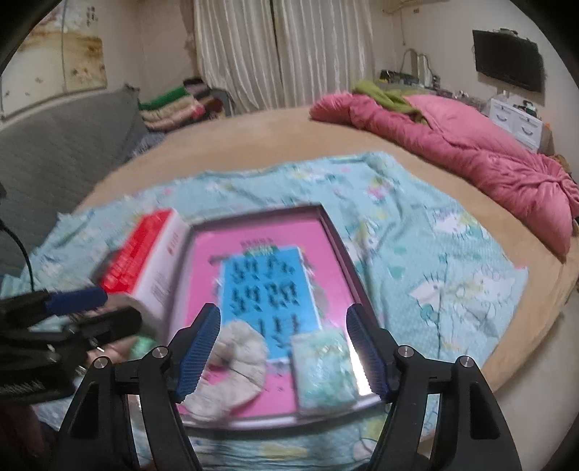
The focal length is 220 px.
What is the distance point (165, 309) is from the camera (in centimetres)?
23.2

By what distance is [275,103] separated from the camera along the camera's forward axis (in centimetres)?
238.1

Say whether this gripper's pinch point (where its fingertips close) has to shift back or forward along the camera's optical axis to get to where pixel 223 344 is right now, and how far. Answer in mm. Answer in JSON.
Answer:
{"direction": "forward", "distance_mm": 62}

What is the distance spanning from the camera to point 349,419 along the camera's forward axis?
153 millimetres

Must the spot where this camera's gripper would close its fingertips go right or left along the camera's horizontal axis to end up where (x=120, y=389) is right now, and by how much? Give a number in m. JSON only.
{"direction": "left", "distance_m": 0.064}

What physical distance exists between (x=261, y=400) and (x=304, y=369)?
56mm

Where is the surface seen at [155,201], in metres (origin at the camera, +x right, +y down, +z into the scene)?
(-0.356, -0.128, 0.530)

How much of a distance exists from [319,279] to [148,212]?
47.2cm

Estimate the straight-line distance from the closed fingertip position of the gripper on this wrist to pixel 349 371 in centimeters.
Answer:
9.4

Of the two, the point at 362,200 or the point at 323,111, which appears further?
the point at 323,111

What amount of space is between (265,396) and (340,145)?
0.739m

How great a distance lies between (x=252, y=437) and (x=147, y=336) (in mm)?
175

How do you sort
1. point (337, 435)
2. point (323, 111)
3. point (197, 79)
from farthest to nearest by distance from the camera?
point (197, 79) > point (323, 111) > point (337, 435)

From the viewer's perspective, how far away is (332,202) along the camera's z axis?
42.4 centimetres

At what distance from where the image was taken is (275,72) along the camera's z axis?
82.61 inches

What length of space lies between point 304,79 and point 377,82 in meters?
1.033

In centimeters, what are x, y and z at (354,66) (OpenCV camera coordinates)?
(91.8, -240.4, 212.9)

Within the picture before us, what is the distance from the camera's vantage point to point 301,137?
2.610ft

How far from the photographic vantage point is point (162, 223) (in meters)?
0.288

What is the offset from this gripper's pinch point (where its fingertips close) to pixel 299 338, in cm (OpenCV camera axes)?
(1.2, 4.9, 7.1)

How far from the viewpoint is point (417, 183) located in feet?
1.392

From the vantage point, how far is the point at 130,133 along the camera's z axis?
118.2cm

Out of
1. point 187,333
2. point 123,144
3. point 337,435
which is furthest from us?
point 123,144

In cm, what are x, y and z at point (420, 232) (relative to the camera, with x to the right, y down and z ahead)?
(22.5, -2.7, 32.3)

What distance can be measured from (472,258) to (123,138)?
180.8 centimetres

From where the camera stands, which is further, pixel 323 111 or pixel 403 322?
pixel 323 111

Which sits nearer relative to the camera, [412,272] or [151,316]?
[151,316]
